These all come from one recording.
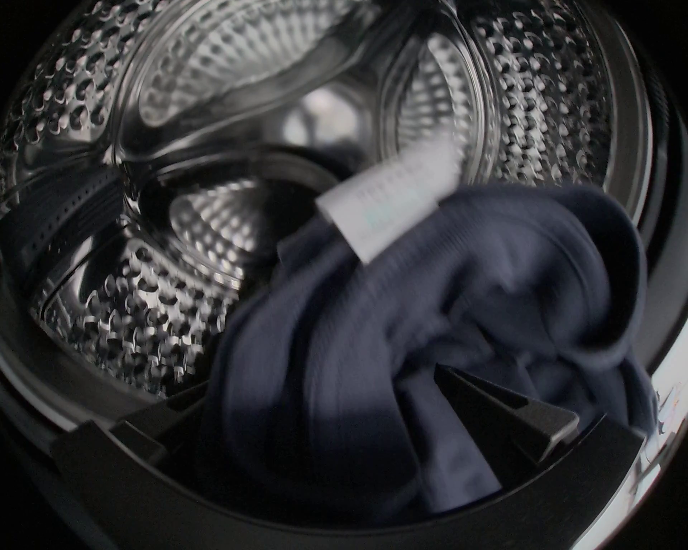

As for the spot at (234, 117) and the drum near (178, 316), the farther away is the drum near (178, 316).
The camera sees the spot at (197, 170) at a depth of 148 mm.
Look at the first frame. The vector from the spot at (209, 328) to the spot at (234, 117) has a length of 234 mm.
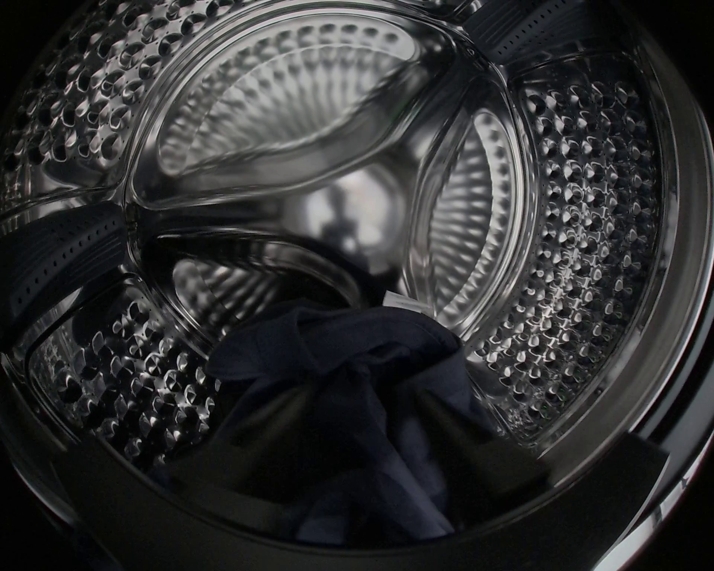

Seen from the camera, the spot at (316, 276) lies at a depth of 180 mm.
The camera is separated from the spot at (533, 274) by 204 mm.
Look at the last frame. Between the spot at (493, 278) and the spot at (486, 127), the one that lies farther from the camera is the spot at (493, 278).
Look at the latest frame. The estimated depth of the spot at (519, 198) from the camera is 191 mm.
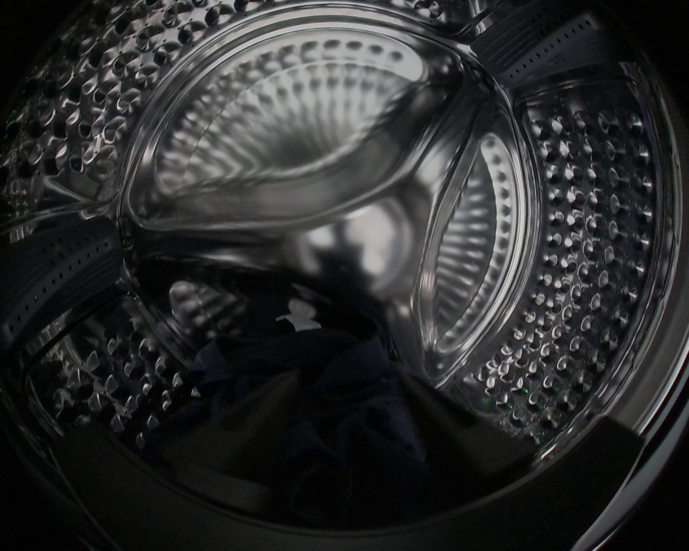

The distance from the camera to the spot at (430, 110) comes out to 120 mm.
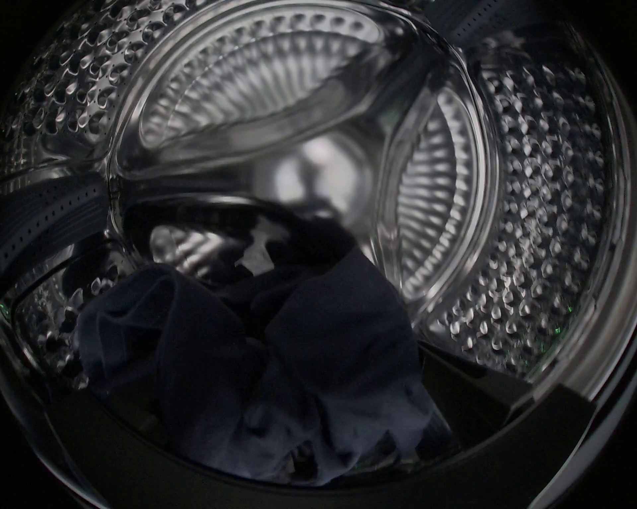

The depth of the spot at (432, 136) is 141 mm.
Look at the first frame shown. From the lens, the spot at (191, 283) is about 205 mm away.
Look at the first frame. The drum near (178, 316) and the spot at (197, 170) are 165 mm apart.
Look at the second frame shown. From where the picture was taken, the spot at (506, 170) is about 179 mm away.
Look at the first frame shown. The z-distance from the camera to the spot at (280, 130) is 144 mm.
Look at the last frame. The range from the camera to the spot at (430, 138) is 140 mm.
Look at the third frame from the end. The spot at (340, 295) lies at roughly 181 mm from the camera.
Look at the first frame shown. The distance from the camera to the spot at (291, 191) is 186 mm.
